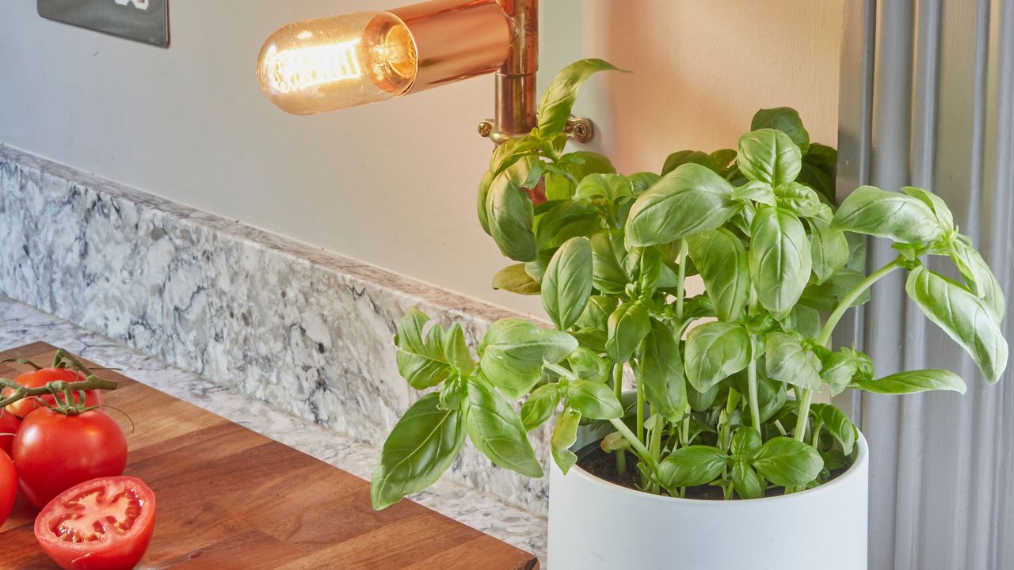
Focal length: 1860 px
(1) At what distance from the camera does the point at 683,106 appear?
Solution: 1055 mm.
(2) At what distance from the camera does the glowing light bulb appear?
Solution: 972 mm.
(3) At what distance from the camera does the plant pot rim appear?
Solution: 807 mm.
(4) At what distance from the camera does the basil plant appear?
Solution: 835 mm.
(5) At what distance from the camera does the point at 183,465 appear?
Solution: 1121 mm.
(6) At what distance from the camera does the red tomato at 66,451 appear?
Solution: 1046 mm.
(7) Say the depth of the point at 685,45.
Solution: 1046 mm.
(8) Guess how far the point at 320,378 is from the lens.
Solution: 1353 mm.
